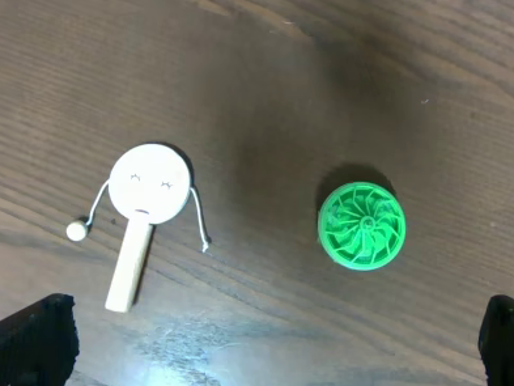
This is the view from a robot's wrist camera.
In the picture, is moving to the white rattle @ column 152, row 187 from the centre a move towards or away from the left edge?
towards

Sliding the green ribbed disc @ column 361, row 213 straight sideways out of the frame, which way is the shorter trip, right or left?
right

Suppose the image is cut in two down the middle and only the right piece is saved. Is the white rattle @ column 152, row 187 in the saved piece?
no

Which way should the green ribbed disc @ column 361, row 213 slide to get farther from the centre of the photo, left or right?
right

